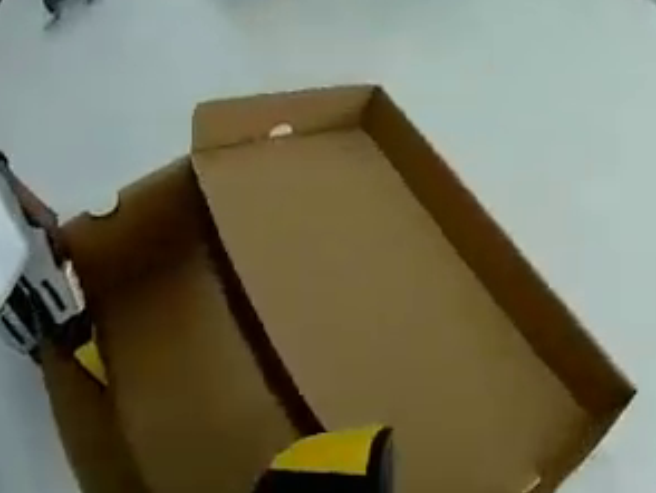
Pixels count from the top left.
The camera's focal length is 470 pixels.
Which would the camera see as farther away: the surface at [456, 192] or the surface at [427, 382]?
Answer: surface at [456, 192]
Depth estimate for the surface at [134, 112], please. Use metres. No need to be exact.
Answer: 0.50
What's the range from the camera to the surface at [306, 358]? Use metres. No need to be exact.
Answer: 0.25
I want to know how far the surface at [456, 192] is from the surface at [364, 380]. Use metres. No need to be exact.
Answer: 0.15
